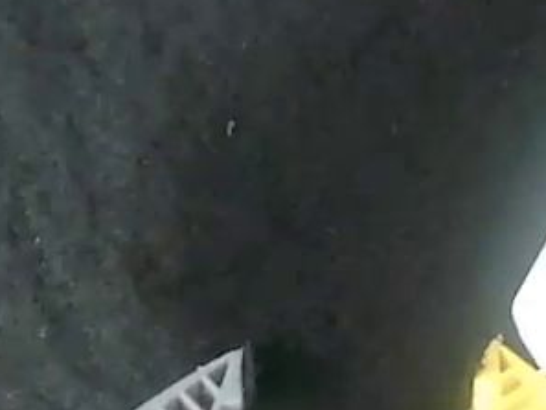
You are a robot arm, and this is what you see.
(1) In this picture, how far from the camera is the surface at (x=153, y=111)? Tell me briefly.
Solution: The distance from the camera to the surface at (x=153, y=111) is 4.9 in.
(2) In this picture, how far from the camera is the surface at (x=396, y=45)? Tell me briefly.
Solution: The distance from the camera to the surface at (x=396, y=45) is 4.8 in.
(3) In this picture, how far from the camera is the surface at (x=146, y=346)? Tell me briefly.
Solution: The distance from the camera to the surface at (x=146, y=346) is 5.1 in.
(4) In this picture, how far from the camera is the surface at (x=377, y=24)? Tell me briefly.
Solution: The distance from the camera to the surface at (x=377, y=24) is 4.8 in.
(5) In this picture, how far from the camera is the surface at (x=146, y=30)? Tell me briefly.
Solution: The distance from the camera to the surface at (x=146, y=30) is 4.9 in.
